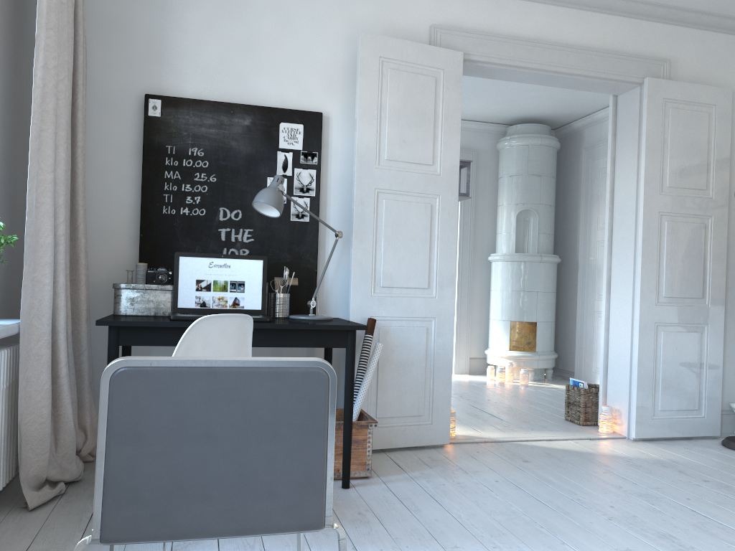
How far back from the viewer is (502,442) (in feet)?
13.0

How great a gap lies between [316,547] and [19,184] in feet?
7.21

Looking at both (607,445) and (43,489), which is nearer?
(43,489)

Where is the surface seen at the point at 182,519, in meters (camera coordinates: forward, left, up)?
(1.21, 0.35, -0.44)

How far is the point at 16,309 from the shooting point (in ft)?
10.1

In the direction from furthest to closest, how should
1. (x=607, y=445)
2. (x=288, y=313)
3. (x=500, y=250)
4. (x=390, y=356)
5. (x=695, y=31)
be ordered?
1. (x=500, y=250)
2. (x=695, y=31)
3. (x=607, y=445)
4. (x=390, y=356)
5. (x=288, y=313)

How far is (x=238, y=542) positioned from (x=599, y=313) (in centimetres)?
505

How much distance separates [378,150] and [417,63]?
570 mm

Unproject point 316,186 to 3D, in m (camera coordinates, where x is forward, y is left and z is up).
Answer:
(3.57, 0.29, 0.56)

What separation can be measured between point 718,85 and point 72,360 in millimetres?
4341

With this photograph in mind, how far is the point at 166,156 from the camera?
337 centimetres

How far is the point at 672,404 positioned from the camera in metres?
4.16

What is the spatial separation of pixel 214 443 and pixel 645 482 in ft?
8.92

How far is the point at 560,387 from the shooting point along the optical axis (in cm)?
633

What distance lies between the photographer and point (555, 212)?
7408 mm

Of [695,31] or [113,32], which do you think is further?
[695,31]

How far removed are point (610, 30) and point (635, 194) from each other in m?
1.07

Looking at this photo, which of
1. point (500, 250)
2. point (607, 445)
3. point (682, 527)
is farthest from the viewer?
point (500, 250)

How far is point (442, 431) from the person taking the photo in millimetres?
3754

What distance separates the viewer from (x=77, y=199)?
3.01 metres

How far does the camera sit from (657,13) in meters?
4.12

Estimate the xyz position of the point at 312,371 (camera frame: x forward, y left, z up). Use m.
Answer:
(1.20, 0.10, -0.16)

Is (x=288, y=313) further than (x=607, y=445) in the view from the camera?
No
